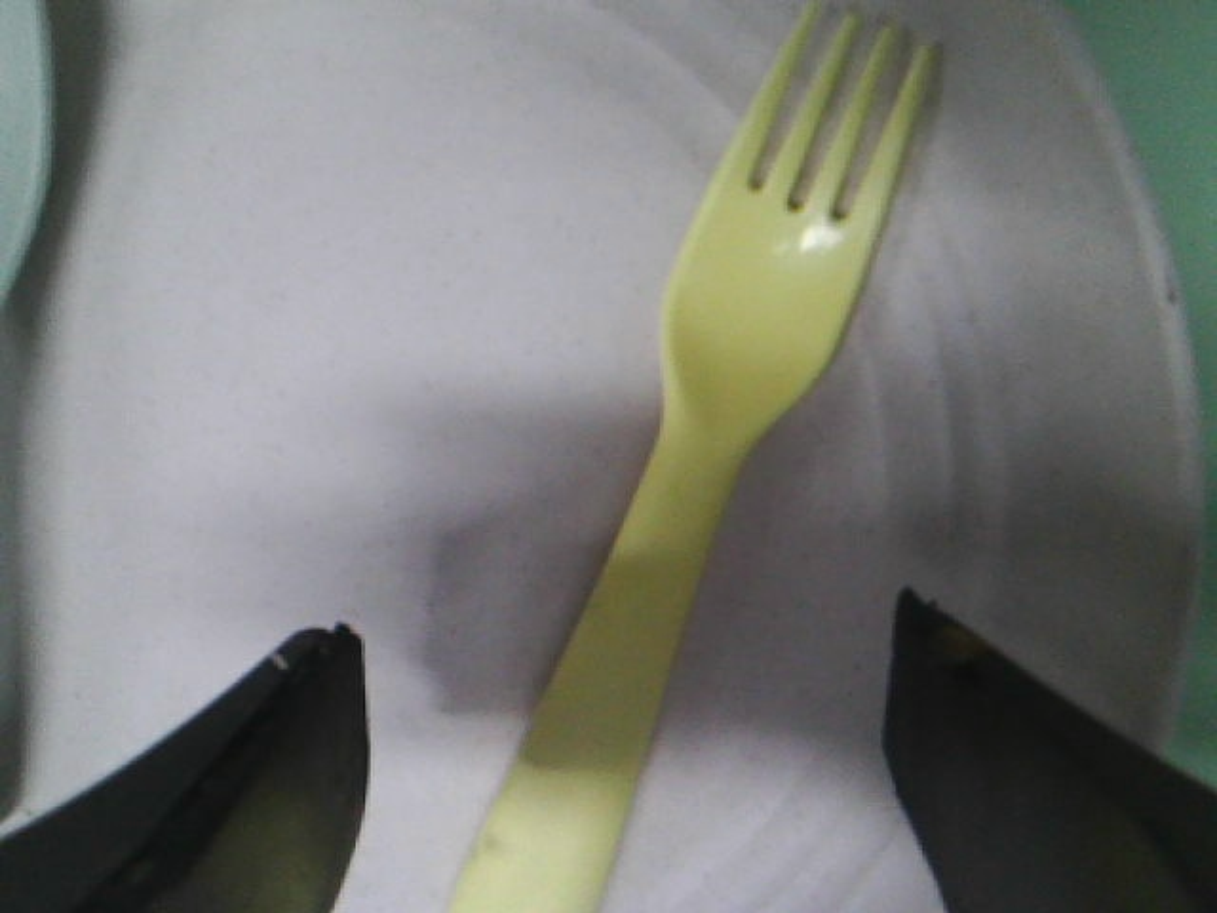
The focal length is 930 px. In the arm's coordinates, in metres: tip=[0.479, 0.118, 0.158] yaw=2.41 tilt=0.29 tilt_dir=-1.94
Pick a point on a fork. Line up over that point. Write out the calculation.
Fork: pixel (780, 246)
Going straight down, the gripper lands at: (642, 631)
Offset right in the picture ≈ 0.021 m
Offset up in the picture ≈ 0.056 m
Picture right, in the arm's axes = (cos(yaw), sin(yaw)) = (cos(2.41), sin(2.41)) = (-0.744, 0.668)
Picture up, in the arm's axes = (-sin(yaw), cos(yaw)) = (-0.668, -0.744)
Move = offset right · picture right + offset up · picture up = 0.021 · (-0.744, 0.668) + 0.056 · (-0.668, -0.744) = (-0.053, -0.028) m
Goal = tip + move = (0.479, 0.118) + (-0.053, -0.028) = (0.426, 0.090) m
Distance to move = √((-0.053)² + (-0.028)²) = 0.060 m
Already lined up (within 0.02 m)? 0.060 ≥ 0.02, so no
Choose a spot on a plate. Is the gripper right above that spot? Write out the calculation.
Plate: pixel (348, 379)
Going straight down, the gripper lands at: (642, 631)
Offset right in the picture ≈ -0.044 m
Offset up in the picture ≈ 0.038 m
Picture right, in the arm's axes = (cos(yaw), sin(yaw)) = (cos(2.41), sin(2.41)) = (-0.744, 0.668)
Picture up, in the arm's axes = (-sin(yaw), cos(yaw)) = (-0.668, -0.744)
Move = offset right · picture right + offset up · picture up = -0.044 · (-0.744, 0.668) + 0.038 · (-0.668, -0.744) = (0.007, -0.058) m
Goal = tip + move = (0.479, 0.118) + (0.007, -0.058) = (0.486, 0.060) m
Distance to move = √(0.007² + (-0.058)²) = 0.058 m
Lined up (within 0.02 m)? 0.058 ≥ 0.02, so no
